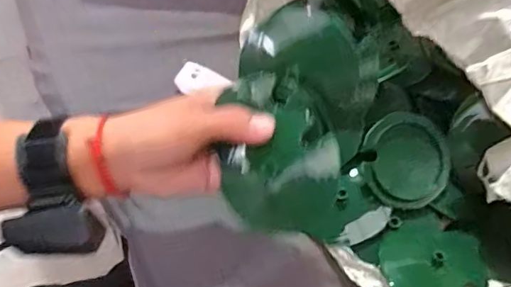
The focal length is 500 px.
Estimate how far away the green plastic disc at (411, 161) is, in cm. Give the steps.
Edge pixels: (406, 111), (406, 210)
Actual span ≈ 8.0 cm
Span in the image = 210 - 111 = 99 px
Distance from the camera = focal length * actual span / span in the image = 500 * 8.0 / 99 = 40.4 cm
